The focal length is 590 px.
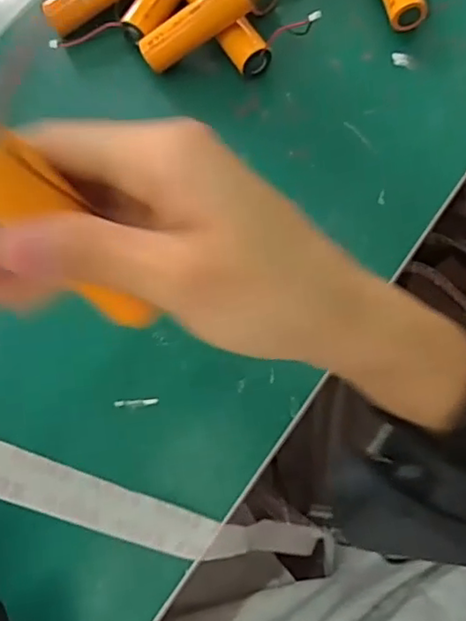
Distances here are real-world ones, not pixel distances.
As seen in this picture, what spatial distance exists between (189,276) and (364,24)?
0.946ft

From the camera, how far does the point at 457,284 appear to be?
2.589 feet

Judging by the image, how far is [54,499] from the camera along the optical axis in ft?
0.765

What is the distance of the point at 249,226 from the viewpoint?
16.2 cm

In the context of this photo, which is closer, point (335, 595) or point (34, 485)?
point (34, 485)

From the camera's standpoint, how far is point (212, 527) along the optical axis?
0.281m

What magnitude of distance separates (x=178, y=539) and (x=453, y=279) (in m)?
0.623

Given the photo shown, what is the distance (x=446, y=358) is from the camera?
8.00 inches

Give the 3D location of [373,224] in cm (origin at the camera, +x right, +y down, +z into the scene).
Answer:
(7.9, -4.8, 32.7)

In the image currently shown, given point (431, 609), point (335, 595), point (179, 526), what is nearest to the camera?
point (179, 526)

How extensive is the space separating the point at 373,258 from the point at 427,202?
4.7 cm

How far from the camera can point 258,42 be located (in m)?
0.349

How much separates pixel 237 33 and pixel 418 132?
124mm

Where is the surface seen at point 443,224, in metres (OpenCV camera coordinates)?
(0.297, -0.122, 0.825)

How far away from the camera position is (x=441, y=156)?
0.336 m

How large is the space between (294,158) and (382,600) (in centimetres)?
31.3

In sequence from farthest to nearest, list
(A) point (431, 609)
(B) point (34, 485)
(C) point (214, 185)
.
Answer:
(A) point (431, 609), (B) point (34, 485), (C) point (214, 185)

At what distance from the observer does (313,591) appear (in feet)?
1.448

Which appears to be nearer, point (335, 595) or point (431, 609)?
point (431, 609)

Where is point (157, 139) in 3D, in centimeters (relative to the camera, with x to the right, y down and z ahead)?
(-2.1, -4.8, 16.6)

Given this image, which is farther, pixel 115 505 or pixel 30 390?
pixel 30 390

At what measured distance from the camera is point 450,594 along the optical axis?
38.7 cm
